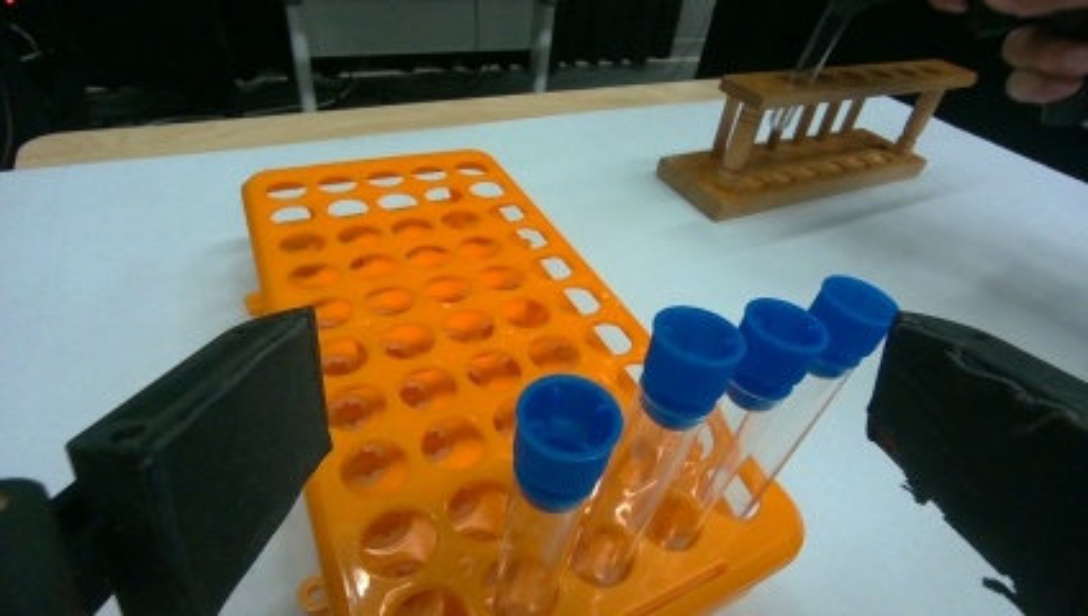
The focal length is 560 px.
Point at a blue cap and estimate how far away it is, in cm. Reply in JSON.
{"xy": [568, 429], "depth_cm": 8.8}
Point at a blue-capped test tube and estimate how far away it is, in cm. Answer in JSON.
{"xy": [783, 332], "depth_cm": 10.9}
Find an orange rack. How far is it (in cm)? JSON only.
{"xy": [406, 242], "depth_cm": 23.3}
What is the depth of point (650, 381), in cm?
9.8
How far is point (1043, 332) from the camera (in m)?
0.324
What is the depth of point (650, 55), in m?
2.667
